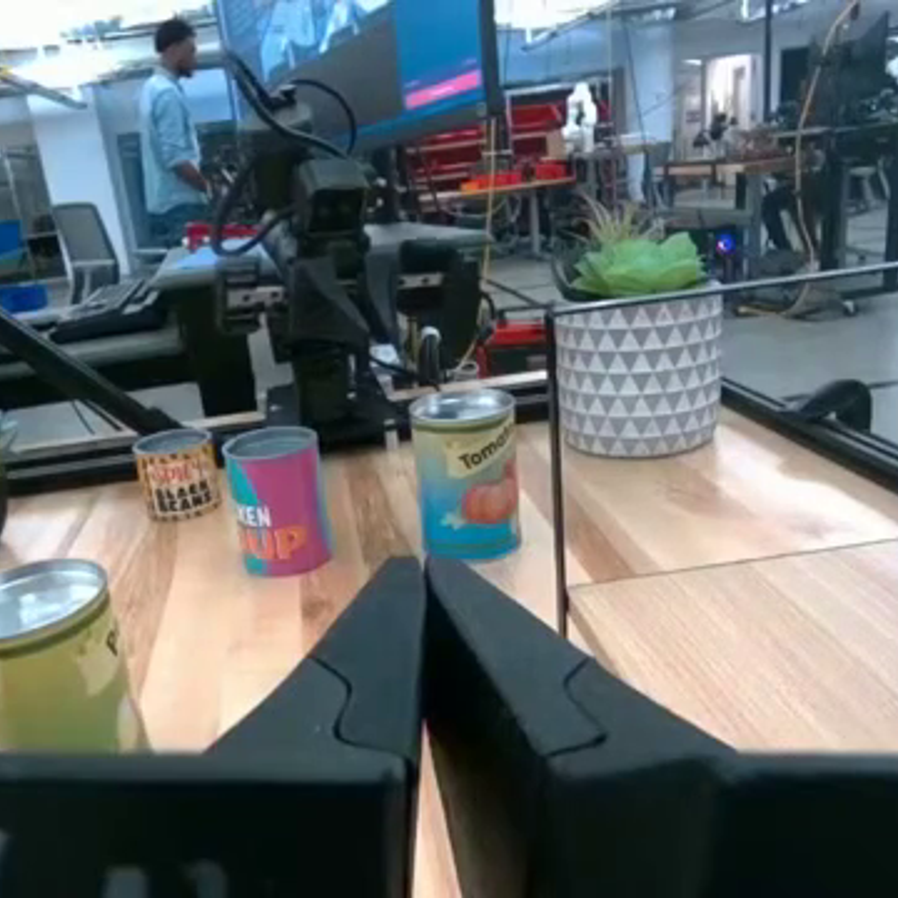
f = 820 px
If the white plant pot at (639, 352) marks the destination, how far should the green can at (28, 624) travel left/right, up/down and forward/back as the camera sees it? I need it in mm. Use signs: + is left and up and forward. -351, +146, +313
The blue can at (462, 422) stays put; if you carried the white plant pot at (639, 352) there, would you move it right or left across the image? left
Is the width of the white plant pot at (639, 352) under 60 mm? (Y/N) N
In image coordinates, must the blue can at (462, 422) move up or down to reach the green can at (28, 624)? down
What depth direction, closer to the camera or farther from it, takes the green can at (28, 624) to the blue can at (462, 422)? farther
